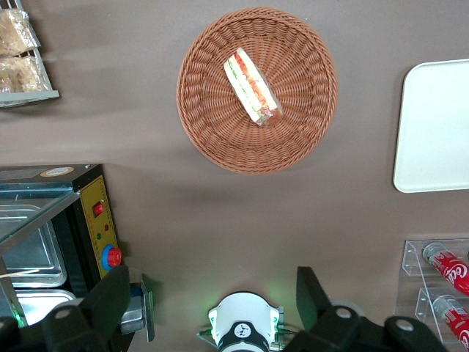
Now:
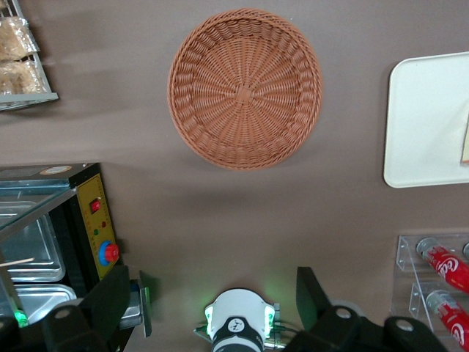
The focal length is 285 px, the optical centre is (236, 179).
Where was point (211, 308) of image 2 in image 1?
[215, 312]
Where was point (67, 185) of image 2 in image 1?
[71, 188]
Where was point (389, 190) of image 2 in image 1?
[398, 194]
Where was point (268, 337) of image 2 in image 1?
[273, 341]
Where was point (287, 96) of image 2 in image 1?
[300, 99]
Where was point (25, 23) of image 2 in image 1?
[25, 16]
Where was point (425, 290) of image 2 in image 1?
[431, 295]
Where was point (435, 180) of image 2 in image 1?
[444, 186]
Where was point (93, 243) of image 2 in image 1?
[96, 247]
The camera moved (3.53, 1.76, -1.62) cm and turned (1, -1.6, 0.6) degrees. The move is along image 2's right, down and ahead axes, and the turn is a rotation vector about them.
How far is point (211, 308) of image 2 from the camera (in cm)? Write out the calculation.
In image 1: (215, 312)
Lens distortion: small
Without the rotation = (215, 312) rotated by (-1, 1.6, -0.6) degrees = (224, 318)
Disparity in x = 224 - 211 = 13 px
Pixels from centre = 224 - 236 = -12 px
Depth = (focal length * move right - pixels from centre * move ahead) / disparity = (285 * 3.53 - (-12) * (-1.62)) / 13 = (1006.05 - 19.44) / 13 = 986.61 / 13 = 75.9 cm
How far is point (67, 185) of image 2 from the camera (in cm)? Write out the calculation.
In image 1: (71, 188)
Lens distortion: small
Without the rotation = (71, 188) rotated by (-1, 1.6, -0.6) degrees = (81, 194)
Disparity in x = 81 - 67 = 14 px
Pixels from centre = 81 - 236 = -155 px
Depth = (focal length * move right - pixels from centre * move ahead) / disparity = (285 * 3.53 - (-155) * (-1.62)) / 14 = (1006.05 - 251.1) / 14 = 754.95 / 14 = 53.9 cm
